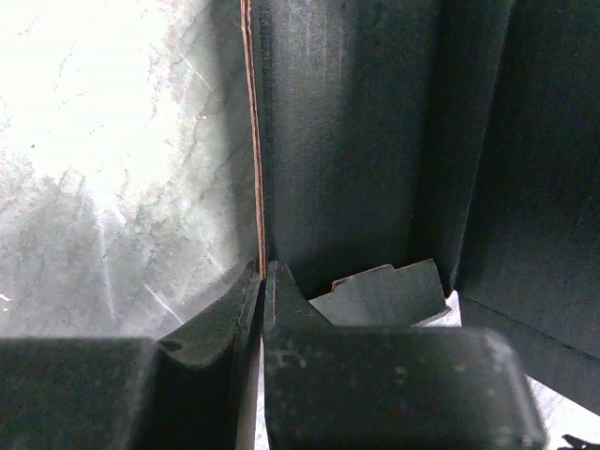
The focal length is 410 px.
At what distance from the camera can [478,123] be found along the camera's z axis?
0.146 metres

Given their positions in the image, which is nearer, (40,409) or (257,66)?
(40,409)

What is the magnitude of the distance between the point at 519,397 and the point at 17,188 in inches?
4.73

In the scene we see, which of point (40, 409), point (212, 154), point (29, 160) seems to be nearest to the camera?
point (40, 409)

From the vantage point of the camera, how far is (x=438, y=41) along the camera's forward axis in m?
0.148

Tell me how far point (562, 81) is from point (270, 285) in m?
0.106

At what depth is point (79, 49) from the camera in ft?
0.333

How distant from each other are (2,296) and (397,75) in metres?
0.146

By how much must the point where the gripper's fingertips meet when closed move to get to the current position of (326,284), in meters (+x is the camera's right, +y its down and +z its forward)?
(0.023, 0.006, 0.015)

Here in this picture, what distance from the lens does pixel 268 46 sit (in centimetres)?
12.2

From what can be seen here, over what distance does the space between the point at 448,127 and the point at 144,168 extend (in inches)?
4.31

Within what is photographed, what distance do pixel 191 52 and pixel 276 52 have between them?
0.025 metres

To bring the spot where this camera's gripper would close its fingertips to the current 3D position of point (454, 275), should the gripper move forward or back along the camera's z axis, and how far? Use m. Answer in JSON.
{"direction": "forward", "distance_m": 0.024}

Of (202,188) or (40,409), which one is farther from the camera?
(202,188)

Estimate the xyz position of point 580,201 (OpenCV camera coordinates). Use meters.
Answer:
(0.087, -0.007, 0.129)

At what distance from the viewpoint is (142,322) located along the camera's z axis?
137 millimetres

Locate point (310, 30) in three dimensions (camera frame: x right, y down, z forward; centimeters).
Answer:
(0.3, -6.1, 12.7)

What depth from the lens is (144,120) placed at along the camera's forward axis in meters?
0.115

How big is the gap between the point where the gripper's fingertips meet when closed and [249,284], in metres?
0.031

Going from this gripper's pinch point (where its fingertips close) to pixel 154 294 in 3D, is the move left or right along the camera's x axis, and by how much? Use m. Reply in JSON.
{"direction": "left", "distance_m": 0.037}

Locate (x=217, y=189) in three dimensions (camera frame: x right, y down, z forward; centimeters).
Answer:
(-2.7, -1.2, 13.5)

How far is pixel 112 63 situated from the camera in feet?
0.349

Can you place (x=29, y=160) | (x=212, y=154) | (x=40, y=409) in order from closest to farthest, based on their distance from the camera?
(x=40, y=409) < (x=29, y=160) < (x=212, y=154)

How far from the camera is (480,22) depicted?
0.135 meters

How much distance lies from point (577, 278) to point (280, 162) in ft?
0.344

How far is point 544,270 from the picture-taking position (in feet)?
0.472

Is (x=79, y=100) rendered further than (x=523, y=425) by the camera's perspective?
Yes
